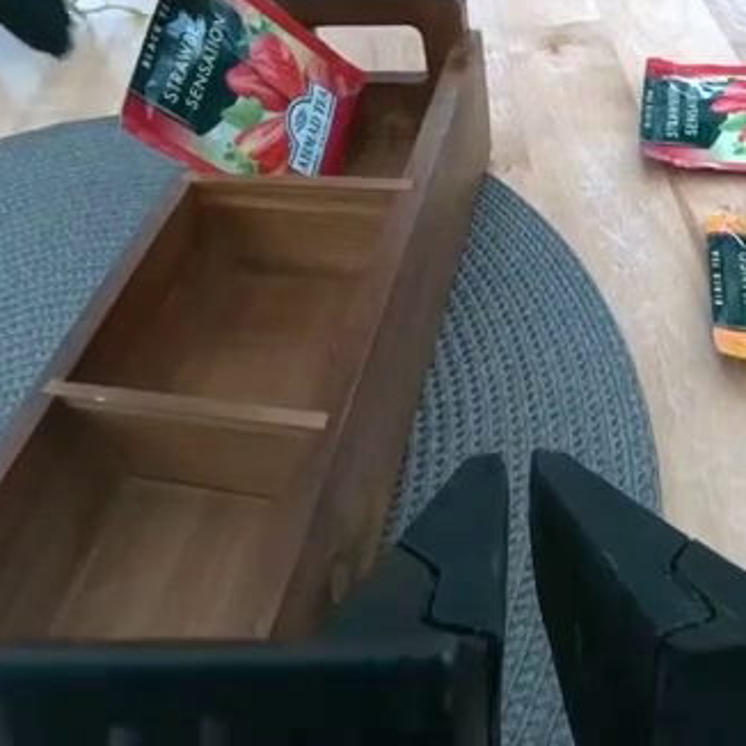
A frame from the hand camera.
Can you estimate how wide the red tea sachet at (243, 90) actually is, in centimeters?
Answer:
7.1 cm.
